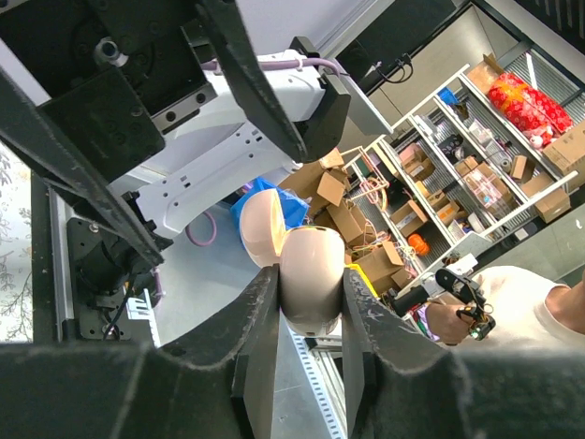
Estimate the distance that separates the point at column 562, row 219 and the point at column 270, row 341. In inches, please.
Around 168.3 in.
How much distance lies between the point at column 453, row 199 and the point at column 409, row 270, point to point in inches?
My estimate is 37.3 in.
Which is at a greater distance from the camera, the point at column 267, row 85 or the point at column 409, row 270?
Looks like the point at column 409, row 270.
